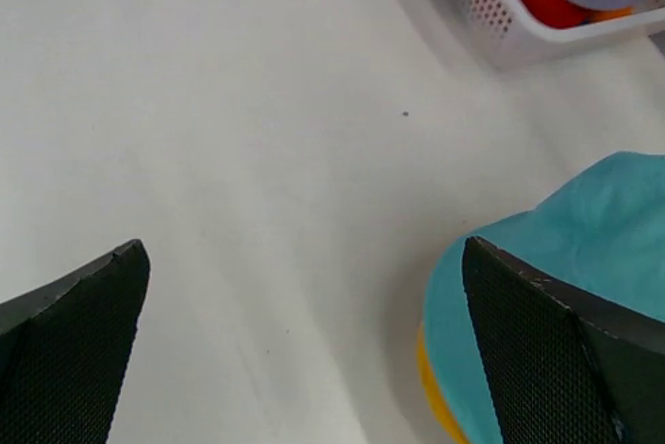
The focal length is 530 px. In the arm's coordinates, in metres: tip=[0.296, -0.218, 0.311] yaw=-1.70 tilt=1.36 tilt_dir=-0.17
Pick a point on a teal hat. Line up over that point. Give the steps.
Teal hat: at (641, 230)
Spot straight below the gripper: (247, 383)
Offset right in the image ≈ 0.181 m
Offset up in the image ≈ 0.047 m
Image right, in the arm's axes = (cos(yaw), sin(yaw)) = (cos(-1.70), sin(-1.70)) = (-0.129, -0.992)
Image up, in the arm's axes = (-sin(yaw), cos(yaw)) = (0.992, -0.129)
Move = offset right * image right + offset up * image up = 0.181 * (-0.129, -0.992) + 0.047 * (0.992, -0.129) = (0.023, -0.186) m
Target = tip + move = (0.296, -0.218) + (0.023, -0.186) = (0.319, -0.404) m
Distance to move = sqrt(0.023^2 + (-0.186)^2) = 0.187 m
Lined up before moving (within 0.02 m)? 0.187 >= 0.02, so no
